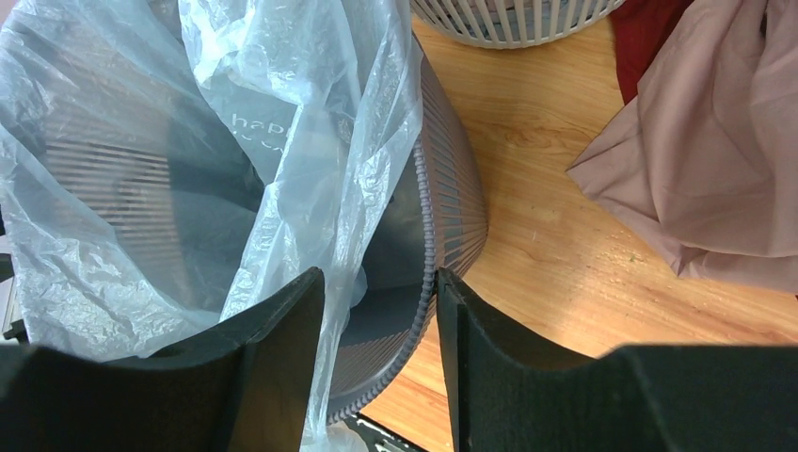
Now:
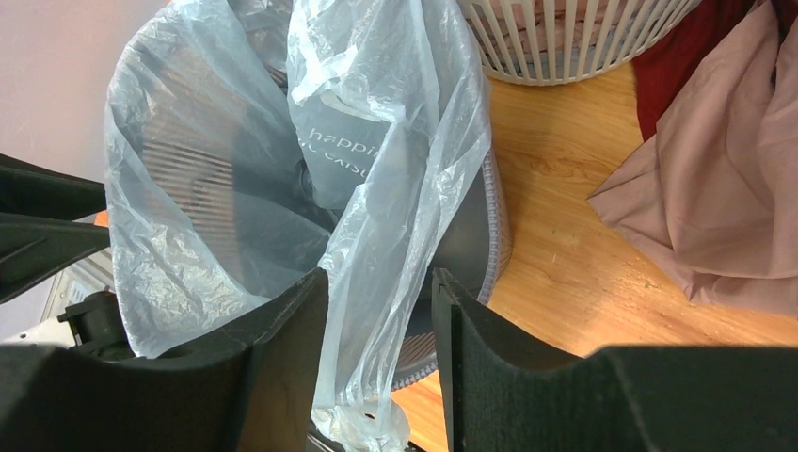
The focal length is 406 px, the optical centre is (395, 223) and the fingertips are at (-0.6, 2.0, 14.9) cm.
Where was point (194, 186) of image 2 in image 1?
[119, 188]
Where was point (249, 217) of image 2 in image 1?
[190, 217]
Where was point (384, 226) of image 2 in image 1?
[304, 232]
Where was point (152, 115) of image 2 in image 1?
[51, 109]
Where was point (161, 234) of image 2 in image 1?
[73, 250]
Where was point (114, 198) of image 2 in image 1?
[11, 211]
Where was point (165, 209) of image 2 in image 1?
[79, 218]
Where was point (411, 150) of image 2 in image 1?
[336, 135]
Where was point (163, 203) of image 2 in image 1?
[76, 212]
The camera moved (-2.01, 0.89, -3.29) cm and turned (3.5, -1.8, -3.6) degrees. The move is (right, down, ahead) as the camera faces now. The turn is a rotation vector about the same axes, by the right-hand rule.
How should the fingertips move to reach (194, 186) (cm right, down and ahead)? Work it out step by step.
Match in image 1: (119, 188)
Lens distortion: small
Corrected for the turn = (119, 188) rotated by (-3.5, 1.8, 3.6) degrees = (140, 197)
Shift in x = 140 − 194 = -54 px
Pixels from centre = 140 − 395 = -255 px
Depth = (focal length × move right − pixels from centre × move ahead) / shift = (406 × (-2.01) − (-255) × (-3.29)) / (-54) = (-816.06 − 838.95) / (-54) = -1655.01 / (-54) = 30.6 cm
Right of the camera = (x − centre x) × depth / focal length = (194 − 395) × 30.6 / 406 = -15.1 cm
Down from the camera = (y − centre y) × depth / focal length = (186 − 223) × 30.6 / 406 = -2.8 cm
Offset = (right, down, depth) − fingertips = (-15.1, -2.8, 30.6) − (-0.6, 2.0, 14.9) = (-14.5, -4.8, 15.7) cm
If I closed now, would that point be between the fingertips? no
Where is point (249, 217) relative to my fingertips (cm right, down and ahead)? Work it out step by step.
Match in image 1: (190, 217)
Lens distortion: small
Corrected for the turn = (190, 217) rotated by (-3.5, 1.8, 3.6) degrees = (206, 229)
Shift in x = 206 − 249 = -43 px
Pixels from centre = 206 − 395 = -189 px
Depth = (focal length × move right − pixels from centre × move ahead) / shift = (406 × (-2.01) − (-189) × (-3.29)) / (-43) = (-816.06 − 621.81) / (-43) = -1437.87 / (-43) = 33.4 cm
Right of the camera = (x − centre x) × depth / focal length = (249 − 395) × 33.4 / 406 = -12.0 cm
Down from the camera = (y − centre y) × depth / focal length = (217 − 223) × 33.4 / 406 = -0.5 cm
Offset = (right, down, depth) − fingertips = (-12.0, -0.5, 33.4) − (-0.6, 2.0, 14.9) = (-11.4, -2.5, 18.5) cm
If I closed now, would that point be between the fingertips? no
